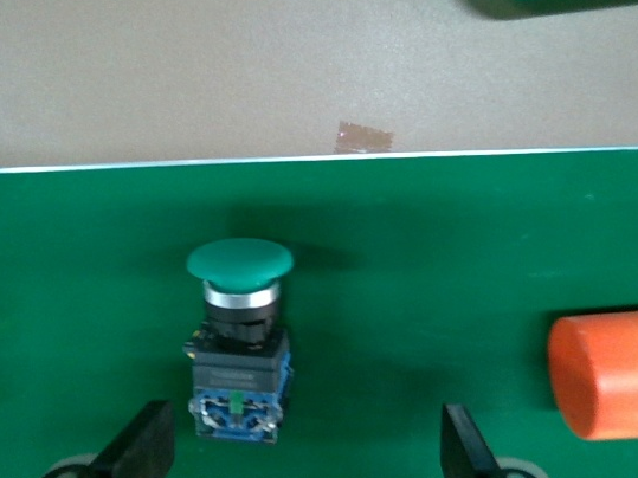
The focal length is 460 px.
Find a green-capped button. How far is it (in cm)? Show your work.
Pixel: (239, 265)
Opposite edges: (187, 265), (292, 265)
Size in pixels = 292 - 187 = 105 px
True size ≈ 4.1 cm
Depth = focal length × true size / size in pixels = 460 × 4.1 / 105 = 18.0 cm
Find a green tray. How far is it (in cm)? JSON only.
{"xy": [429, 283], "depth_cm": 18.9}
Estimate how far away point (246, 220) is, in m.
0.19
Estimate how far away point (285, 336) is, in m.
0.19
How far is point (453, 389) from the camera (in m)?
0.20
